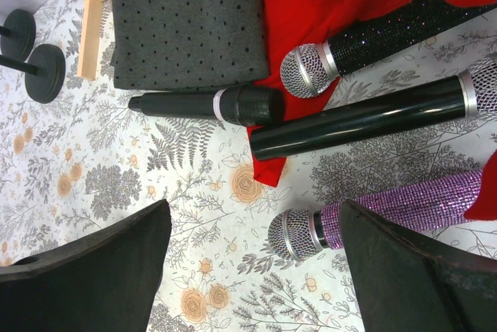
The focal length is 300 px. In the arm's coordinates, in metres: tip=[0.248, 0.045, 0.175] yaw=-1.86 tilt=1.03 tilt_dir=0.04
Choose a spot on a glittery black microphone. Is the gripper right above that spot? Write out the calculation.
Glittery black microphone: at (378, 37)
Spot straight below the gripper: (337, 197)
Offset right in the picture ≈ 0.048 m
Offset up in the picture ≈ 0.136 m
Picture right, in the arm's axes = (cos(yaw), sin(yaw)) = (cos(-1.86), sin(-1.86)) = (-0.285, -0.958)
Picture up, in the arm's axes = (-sin(yaw), cos(yaw)) = (0.958, -0.285)
Move = offset right × picture right + offset up × picture up = 0.048 × (-0.285, -0.958) + 0.136 × (0.958, -0.285) = (0.117, -0.085) m
Goal = tip + move = (0.248, 0.045) + (0.117, -0.085) = (0.365, -0.040) m
Length of the move = √(0.117² + (-0.085)²) = 0.145 m
Lined up (within 0.02 m)? 0.145 ≥ 0.02, so no
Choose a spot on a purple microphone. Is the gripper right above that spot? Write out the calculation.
Purple microphone: at (424, 207)
Spot straight below the gripper: (337, 197)
Offset right in the picture ≈ 0.077 m
Offset up in the picture ≈ -0.006 m
Picture right, in the arm's axes = (cos(yaw), sin(yaw)) = (cos(-1.86), sin(-1.86)) = (-0.285, -0.958)
Picture up, in the arm's axes = (-sin(yaw), cos(yaw)) = (0.958, -0.285)
Move = offset right × picture right + offset up × picture up = 0.077 × (-0.285, -0.958) + (-0.006) × (0.958, -0.285) = (-0.028, -0.072) m
Goal = tip + move = (0.248, 0.045) + (-0.028, -0.072) = (0.220, -0.027) m
Length of the move = √((-0.028)² + (-0.072)²) = 0.077 m
Lined up (within 0.02 m)? 0.077 ≥ 0.02, so no
